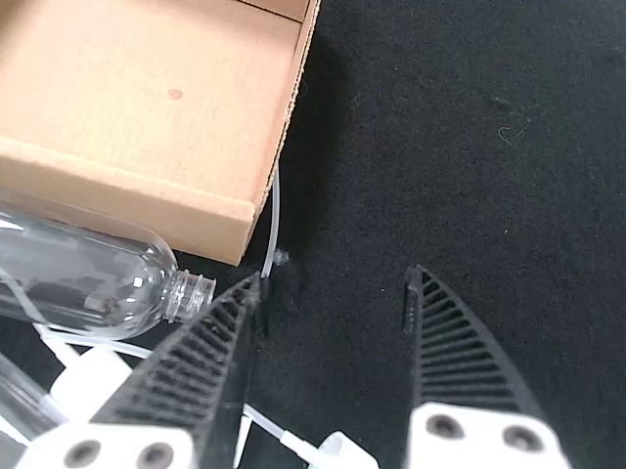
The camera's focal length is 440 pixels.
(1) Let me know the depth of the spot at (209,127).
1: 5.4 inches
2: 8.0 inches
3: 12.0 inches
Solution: 2: 8.0 inches
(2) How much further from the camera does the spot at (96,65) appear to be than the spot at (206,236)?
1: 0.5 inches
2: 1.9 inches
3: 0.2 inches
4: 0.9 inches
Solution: 2: 1.9 inches
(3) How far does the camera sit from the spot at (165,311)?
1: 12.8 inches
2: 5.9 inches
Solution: 2: 5.9 inches
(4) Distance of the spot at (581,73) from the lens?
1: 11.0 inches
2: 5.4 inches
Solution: 1: 11.0 inches
